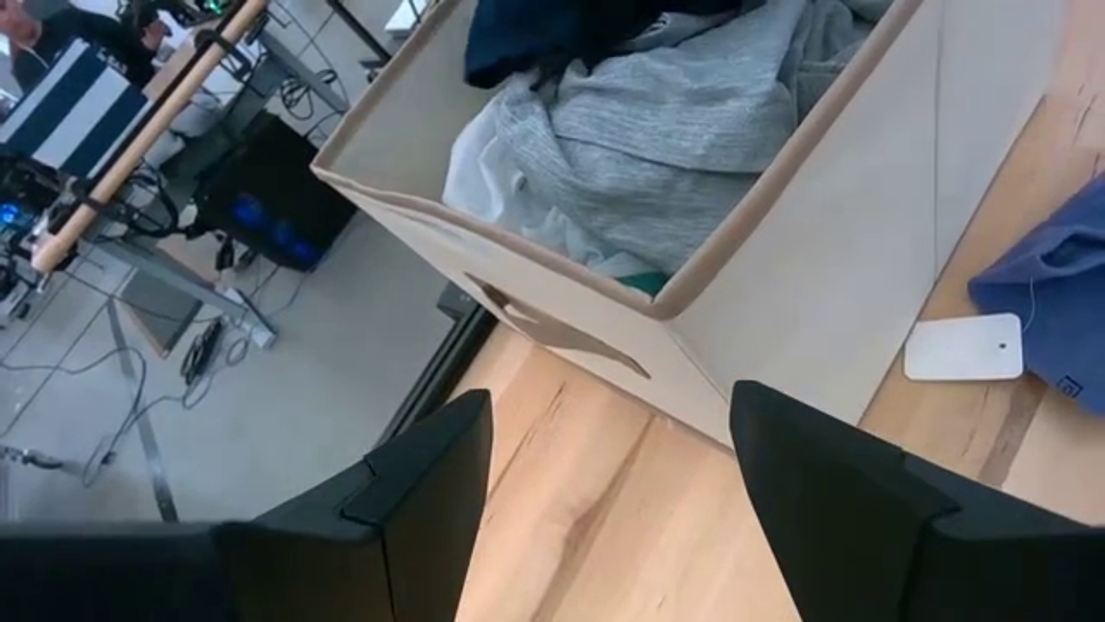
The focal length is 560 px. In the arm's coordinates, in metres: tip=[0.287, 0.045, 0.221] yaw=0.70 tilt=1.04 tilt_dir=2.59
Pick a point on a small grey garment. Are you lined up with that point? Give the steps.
Small grey garment: pixel (646, 140)
Going straight down, the gripper lands at: (801, 589)
Error right in the picture ≈ -0.003 m
Error up in the picture ≈ 0.167 m
Picture right, in the arm's axes = (cos(yaw), sin(yaw)) = (cos(0.70), sin(0.70)) = (0.765, 0.644)
Picture up, in the arm's axes = (-sin(yaw), cos(yaw)) = (-0.644, 0.765)
Move = error right · picture right + error up · picture up = -0.003 · (0.765, 0.644) + 0.167 · (-0.644, 0.765) = (-0.110, 0.126) m
Goal = tip + move = (0.287, 0.045) + (-0.110, 0.126) = (0.177, 0.171) m
Distance to move = √((-0.110)² + 0.126²) = 0.167 m
Lined up (within 0.02 m)? 0.167 ≥ 0.02, so no
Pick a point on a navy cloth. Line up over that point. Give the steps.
Navy cloth: pixel (1048, 270)
Going straight down, the gripper lands at: (801, 589)
Error right in the picture ≈ 0.147 m
Error up in the picture ≈ 0.120 m
Picture right, in the arm's axes = (cos(yaw), sin(yaw)) = (cos(0.70), sin(0.70)) = (0.765, 0.644)
Picture up, in the arm's axes = (-sin(yaw), cos(yaw)) = (-0.644, 0.765)
Move = error right · picture right + error up · picture up = 0.147 · (0.765, 0.644) + 0.120 · (-0.644, 0.765) = (0.035, 0.186) m
Goal = tip + move = (0.287, 0.045) + (0.035, 0.186) = (0.322, 0.231) m
Distance to move = √(0.035² + 0.186²) = 0.189 m
Already lined up (within 0.02 m)? 0.189 ≥ 0.02, so no
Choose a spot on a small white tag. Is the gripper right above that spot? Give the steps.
Small white tag: pixel (964, 348)
Going straight down, the gripper lands at: (801, 589)
Error right in the picture ≈ 0.109 m
Error up in the picture ≈ 0.106 m
Picture right, in the arm's axes = (cos(yaw), sin(yaw)) = (cos(0.70), sin(0.70)) = (0.765, 0.644)
Picture up, in the arm's axes = (-sin(yaw), cos(yaw)) = (-0.644, 0.765)
Move = error right · picture right + error up · picture up = 0.109 · (0.765, 0.644) + 0.106 · (-0.644, 0.765) = (0.015, 0.151) m
Goal = tip + move = (0.287, 0.045) + (0.015, 0.151) = (0.302, 0.196) m
Distance to move = √(0.015² + 0.151²) = 0.152 m
Lined up (within 0.02 m)? 0.152 ≥ 0.02, so no
